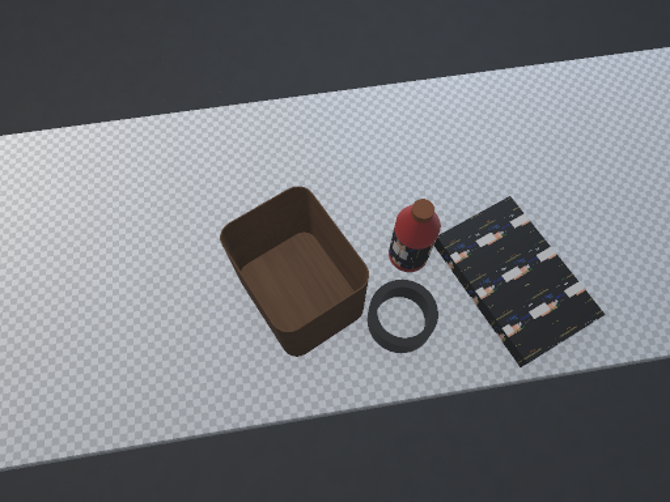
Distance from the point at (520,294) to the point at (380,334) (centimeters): 22.3 cm
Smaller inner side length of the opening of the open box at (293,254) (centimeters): 13.8 cm
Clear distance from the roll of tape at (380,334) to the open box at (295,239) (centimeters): 0.8 cm
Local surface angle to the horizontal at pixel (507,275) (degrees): 0°
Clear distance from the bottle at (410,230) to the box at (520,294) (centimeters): 1.2 cm
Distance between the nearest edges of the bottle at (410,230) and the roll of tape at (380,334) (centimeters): 3.0 cm
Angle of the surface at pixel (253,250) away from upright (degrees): 0°
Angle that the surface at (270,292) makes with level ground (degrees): 0°
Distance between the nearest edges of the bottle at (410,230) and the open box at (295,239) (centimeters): 7.6 cm
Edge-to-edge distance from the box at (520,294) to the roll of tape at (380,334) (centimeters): 6.5 cm
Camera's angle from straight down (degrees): 23°
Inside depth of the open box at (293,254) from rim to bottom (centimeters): 14.8 cm
